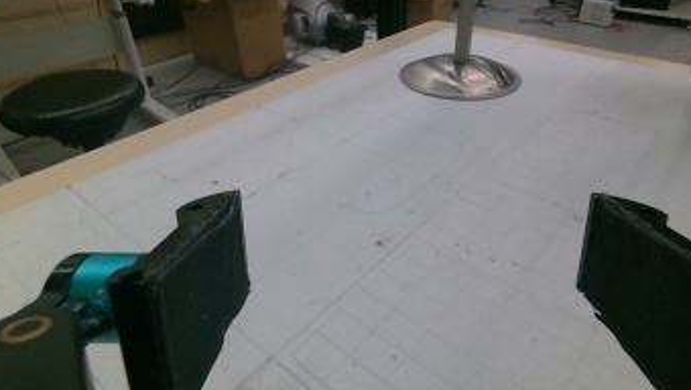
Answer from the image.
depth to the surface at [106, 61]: 194.0 centimeters.
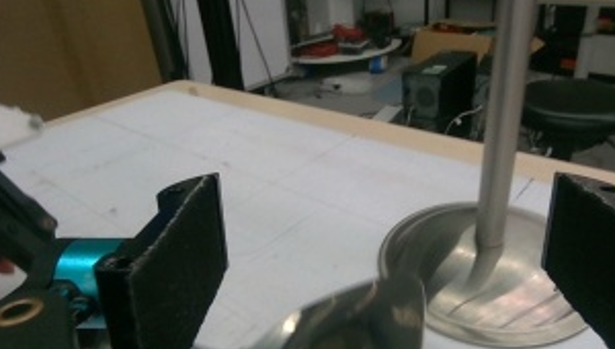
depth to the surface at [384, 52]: 289.8 centimeters.
